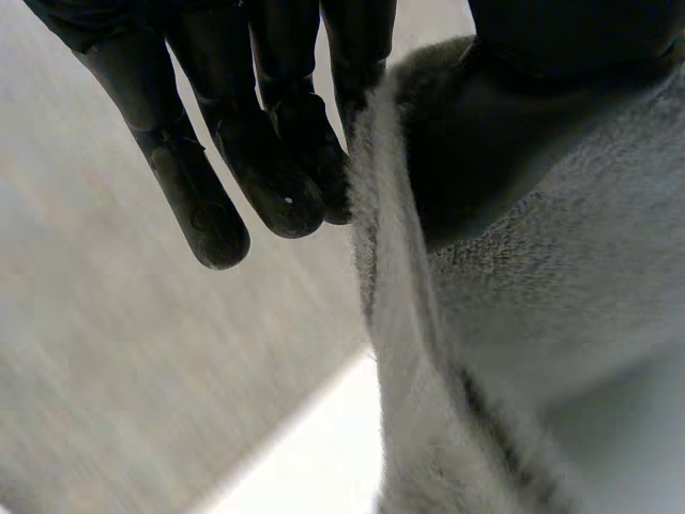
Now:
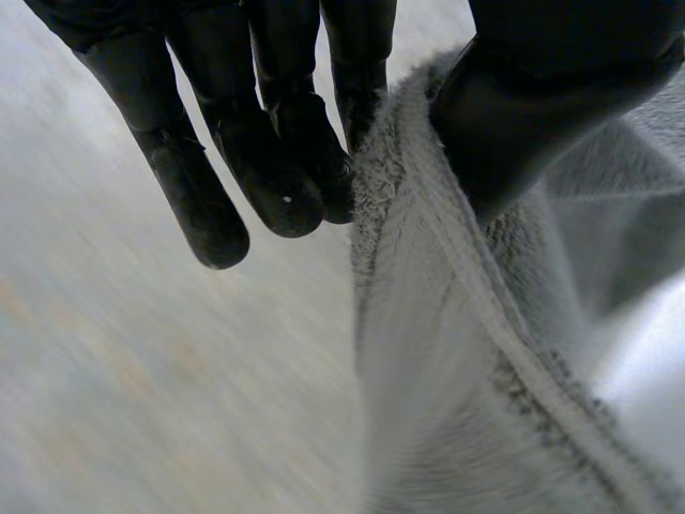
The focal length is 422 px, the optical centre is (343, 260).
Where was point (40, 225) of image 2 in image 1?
out of view
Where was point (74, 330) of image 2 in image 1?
[5, 173]
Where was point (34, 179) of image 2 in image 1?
out of view
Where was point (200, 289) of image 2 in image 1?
[121, 150]
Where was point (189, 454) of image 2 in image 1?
[112, 281]
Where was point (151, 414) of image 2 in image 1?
[79, 248]
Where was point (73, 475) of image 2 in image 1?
[14, 288]
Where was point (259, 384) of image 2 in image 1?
[171, 234]
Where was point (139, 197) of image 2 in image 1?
[60, 56]
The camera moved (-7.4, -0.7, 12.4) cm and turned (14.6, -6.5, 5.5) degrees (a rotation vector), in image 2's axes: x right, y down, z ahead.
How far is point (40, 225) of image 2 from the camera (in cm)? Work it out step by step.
Match in image 1: out of view, so can't triangulate
Depth ≈ 47.8 cm
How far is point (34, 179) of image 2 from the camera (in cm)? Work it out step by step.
Match in image 1: out of view, so can't triangulate
Depth ≈ 49.2 cm
